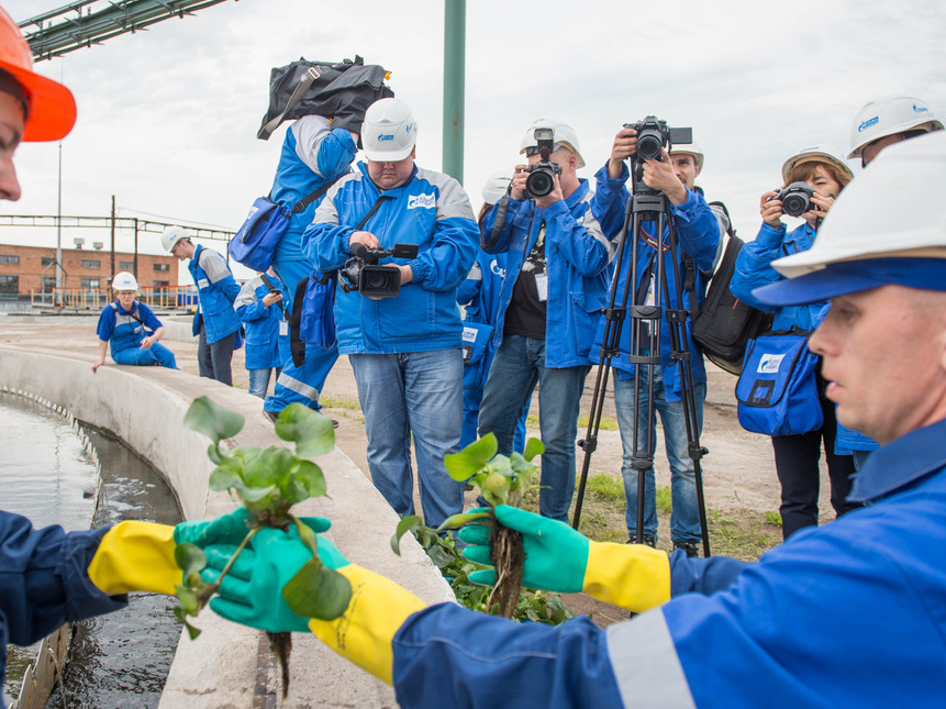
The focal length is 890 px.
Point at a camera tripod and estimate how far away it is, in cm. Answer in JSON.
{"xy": [645, 344], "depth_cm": 349.9}
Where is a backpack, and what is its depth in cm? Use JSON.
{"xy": [726, 311], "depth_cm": 354.6}
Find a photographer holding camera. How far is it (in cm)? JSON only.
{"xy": [667, 380], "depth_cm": 365.7}
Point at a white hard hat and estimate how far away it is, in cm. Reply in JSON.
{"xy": [890, 120], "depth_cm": 294.3}
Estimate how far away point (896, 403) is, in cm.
157.0
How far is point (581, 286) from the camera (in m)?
3.803
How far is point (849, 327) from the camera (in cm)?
161.8
